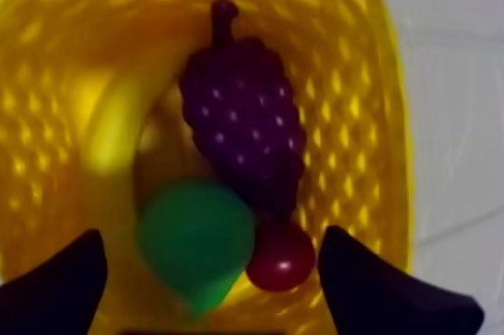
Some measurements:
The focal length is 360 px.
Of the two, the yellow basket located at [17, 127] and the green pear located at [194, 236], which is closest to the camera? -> The nearer one is the yellow basket.
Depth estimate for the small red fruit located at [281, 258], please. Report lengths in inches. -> It's 7.0 in away.
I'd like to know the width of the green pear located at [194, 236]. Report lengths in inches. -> I'd say 2.2 in.
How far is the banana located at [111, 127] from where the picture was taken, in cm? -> Close to 17.0 cm.
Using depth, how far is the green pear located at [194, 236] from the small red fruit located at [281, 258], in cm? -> That's roughly 4.7 cm.
